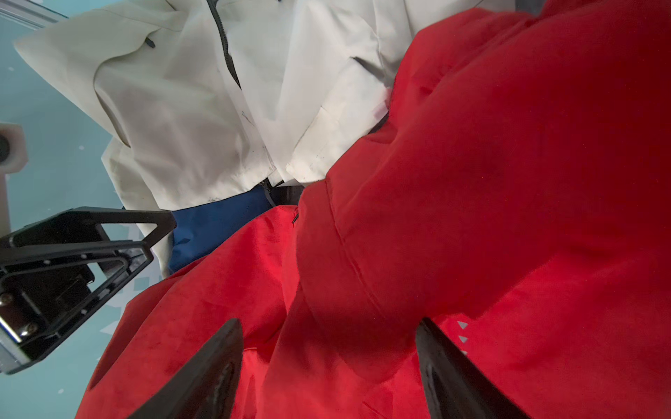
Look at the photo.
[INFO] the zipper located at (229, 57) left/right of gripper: left
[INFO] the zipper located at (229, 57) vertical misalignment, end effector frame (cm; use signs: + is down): -11
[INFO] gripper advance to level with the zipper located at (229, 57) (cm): 27
